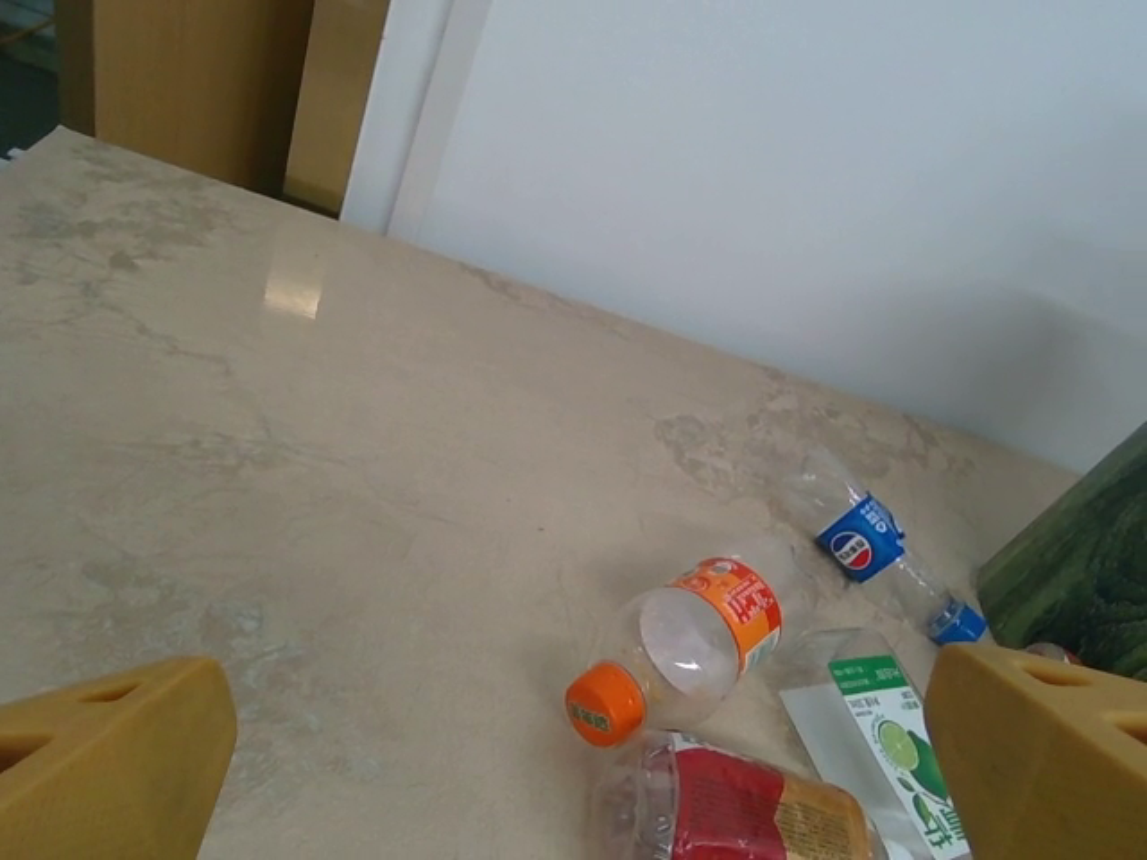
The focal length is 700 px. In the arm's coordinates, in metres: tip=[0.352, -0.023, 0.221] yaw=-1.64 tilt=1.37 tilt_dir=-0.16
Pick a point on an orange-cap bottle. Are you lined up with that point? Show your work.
Orange-cap bottle: pixel (687, 638)
Where the gripper would land if lowered vertically: below the picture
Offset right in the picture ≈ 0.122 m
Offset up in the picture ≈ 0.136 m
Picture right, in the arm's axes = (cos(yaw), sin(yaw)) = (cos(-1.64), sin(-1.64)) = (-0.069, -0.998)
Picture up, in the arm's axes = (-sin(yaw), cos(yaw)) = (0.998, -0.069)
Move = offset right * picture right + offset up * picture up = 0.122 * (-0.069, -0.998) + 0.136 * (0.998, -0.069) = (0.127, -0.131) m
New position = tip + move = (0.352, -0.023) + (0.127, -0.131) = (0.479, -0.154) m
Length of the move = sqrt(0.127^2 + (-0.131)^2) = 0.182 m
Lined up (within 0.02 m)? 0.182 >= 0.02, so no
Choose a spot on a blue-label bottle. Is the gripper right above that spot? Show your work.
Blue-label bottle: pixel (862, 540)
Where the gripper would land if lowered vertically: below the picture
Offset right in the picture ≈ 0.276 m
Offset up in the picture ≈ 0.259 m
Picture right, in the arm's axes = (cos(yaw), sin(yaw)) = (cos(-1.64), sin(-1.64)) = (-0.069, -0.998)
Picture up, in the arm's axes = (-sin(yaw), cos(yaw)) = (0.998, -0.069)
Move = offset right * picture right + offset up * picture up = 0.276 * (-0.069, -0.998) + 0.259 * (0.998, -0.069) = (0.239, -0.293) m
New position = tip + move = (0.352, -0.023) + (0.239, -0.293) = (0.591, -0.316) m
Length of the move = sqrt(0.239^2 + (-0.293)^2) = 0.378 m
Lined up (within 0.02 m)? 0.378 >= 0.02, so no
